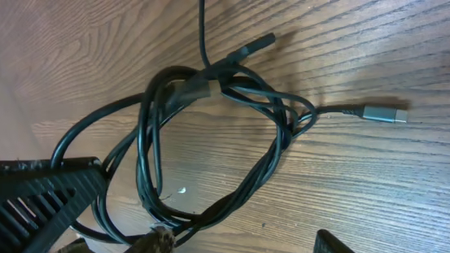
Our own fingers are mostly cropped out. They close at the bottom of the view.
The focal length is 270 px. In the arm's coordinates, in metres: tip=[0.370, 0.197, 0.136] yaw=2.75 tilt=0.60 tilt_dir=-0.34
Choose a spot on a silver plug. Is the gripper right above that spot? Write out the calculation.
Silver plug: at (386, 114)
Where the gripper would land: (353, 122)
Error right in the image ≈ 0.021 m
Error up in the image ≈ 0.011 m
Image right, in the arm's axes = (cos(yaw), sin(yaw)) = (cos(2.75), sin(2.75)) = (-0.924, 0.382)
Image up, in the arm's axes = (-sin(yaw), cos(yaw)) = (-0.382, -0.924)
Move = error right × image right + error up × image up = 0.021 × (-0.924, 0.382) + 0.011 × (-0.382, -0.924) = (-0.024, -0.002) m
Target = tip + move = (0.370, 0.197) + (-0.024, -0.002) = (0.346, 0.195) m
Length of the move = √((-0.024)² + (-0.002)²) = 0.024 m
Lined up (within 0.02 m)? 0.024 ≥ 0.02, so no
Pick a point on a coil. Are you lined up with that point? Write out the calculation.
Coil: at (268, 166)
Where the gripper would land: (353, 122)
Error right in the image ≈ -0.058 m
Error up in the image ≈ -0.048 m
Image right, in the arm's axes = (cos(yaw), sin(yaw)) = (cos(2.75), sin(2.75)) = (-0.924, 0.382)
Image up, in the arm's axes = (-sin(yaw), cos(yaw)) = (-0.382, -0.924)
Move = error right × image right + error up × image up = -0.058 × (-0.924, 0.382) + (-0.048) × (-0.382, -0.924) = (0.072, 0.022) m
Target = tip + move = (0.370, 0.197) + (0.072, 0.022) = (0.442, 0.219) m
Length of the move = √(0.072² + 0.022²) = 0.075 m
Lined up (within 0.02 m)? 0.075 ≥ 0.02, so no
